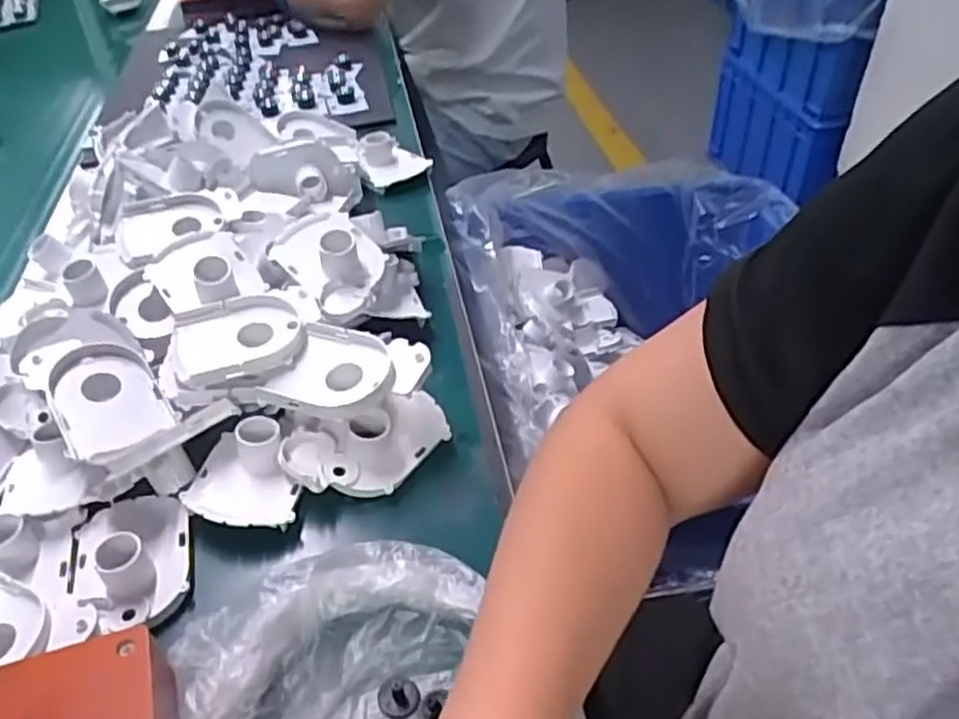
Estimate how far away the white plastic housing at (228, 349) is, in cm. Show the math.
Opposite edges: (168, 352), (306, 335)
True size: about 9.2 cm
Apparent size = sqrt((306 - 168)^2 + (352 - 335)^2) = 139 px
Focal length: about 770 px
Distance = focal length * true size / apparent size = 770 * 9.2 / 139 = 51.0 cm
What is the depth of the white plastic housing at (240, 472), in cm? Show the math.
Opposite edges: (180, 495), (300, 495)
True size: about 7.3 cm
Apparent size = 300 - 180 = 120 px
Distance = focal length * true size / apparent size = 770 * 7.3 / 120 = 46.8 cm
